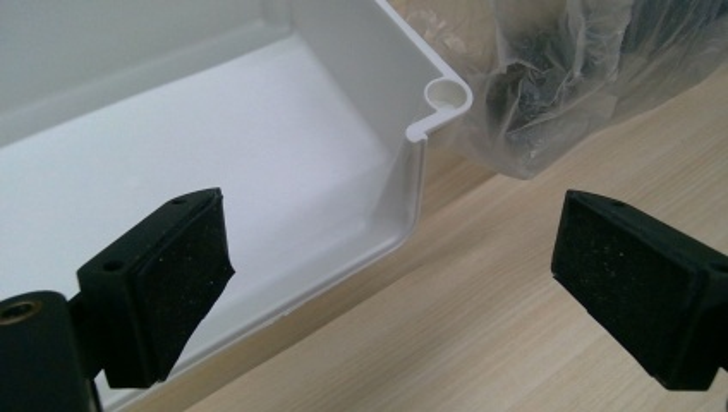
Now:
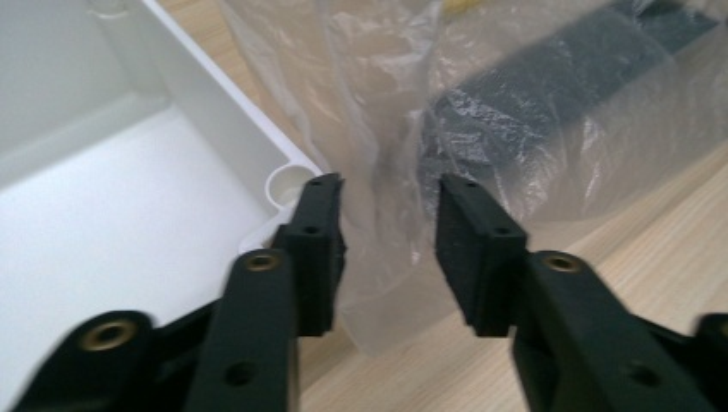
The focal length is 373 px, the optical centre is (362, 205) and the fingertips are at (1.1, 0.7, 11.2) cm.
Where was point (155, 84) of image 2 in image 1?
[285, 14]
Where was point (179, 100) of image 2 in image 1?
[303, 29]
